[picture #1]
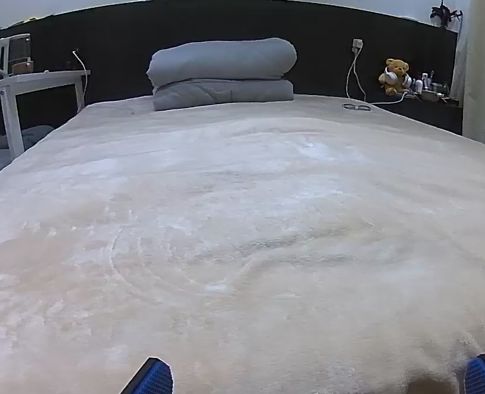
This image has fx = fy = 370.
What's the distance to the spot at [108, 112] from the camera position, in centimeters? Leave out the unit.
157.2

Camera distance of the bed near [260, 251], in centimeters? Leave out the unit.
36.1

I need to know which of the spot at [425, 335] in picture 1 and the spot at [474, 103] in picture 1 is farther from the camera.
spot at [474, 103] in picture 1

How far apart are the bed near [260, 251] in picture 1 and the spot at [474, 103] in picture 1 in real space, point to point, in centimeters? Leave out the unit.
214.6

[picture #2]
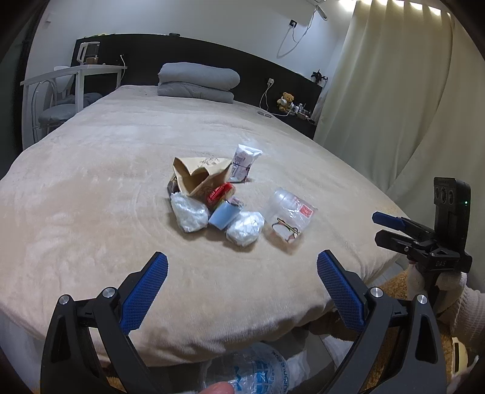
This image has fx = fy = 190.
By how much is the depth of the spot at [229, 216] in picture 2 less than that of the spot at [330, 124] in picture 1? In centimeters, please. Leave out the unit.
67.9

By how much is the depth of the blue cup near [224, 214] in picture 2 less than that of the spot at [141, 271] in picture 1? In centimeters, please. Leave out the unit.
8.4

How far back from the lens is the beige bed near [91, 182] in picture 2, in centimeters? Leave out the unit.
24.3

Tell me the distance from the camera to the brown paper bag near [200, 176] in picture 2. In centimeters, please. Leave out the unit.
24.7

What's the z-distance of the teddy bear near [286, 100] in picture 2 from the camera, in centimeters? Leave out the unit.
197.7

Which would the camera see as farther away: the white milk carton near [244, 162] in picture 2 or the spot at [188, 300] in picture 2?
white milk carton near [244, 162] in picture 2

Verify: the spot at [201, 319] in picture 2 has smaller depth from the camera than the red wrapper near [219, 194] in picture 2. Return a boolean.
True

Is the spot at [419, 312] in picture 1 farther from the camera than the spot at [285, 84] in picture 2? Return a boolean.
False

